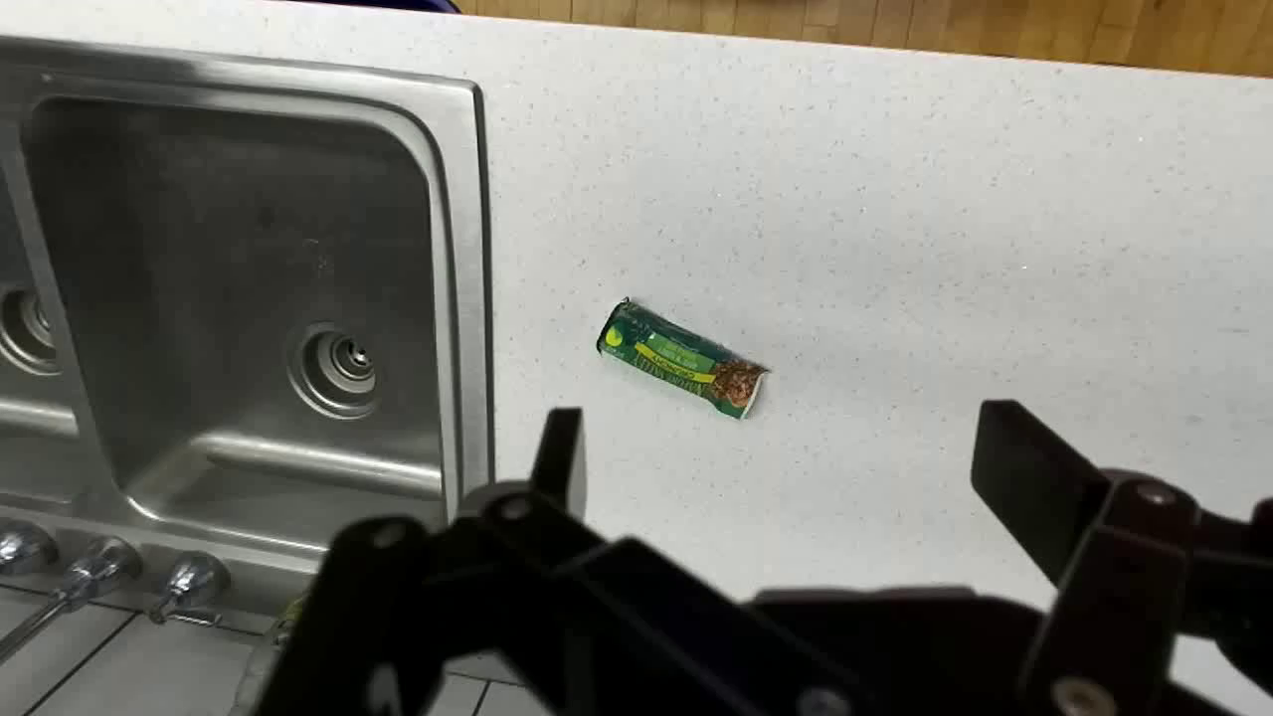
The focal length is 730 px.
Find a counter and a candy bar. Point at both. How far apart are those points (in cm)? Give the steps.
Counter: pixel (895, 250), depth ~ 51.7 cm
Candy bar: pixel (685, 360), depth ~ 55.0 cm
Offset in the image plane ~ 16.7 cm
Depth offset = 55.0 - 51.7 = 3.3 cm
Distance = sqrt(offset in the image plane**2 + depth offset**2) = sqrt(16.7**2 + 3.3**2) = 17.0 cm
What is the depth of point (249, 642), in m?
0.788
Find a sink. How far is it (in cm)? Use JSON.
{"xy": [466, 299], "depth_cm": 58.3}
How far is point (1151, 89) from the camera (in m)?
0.453
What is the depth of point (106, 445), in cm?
73.1
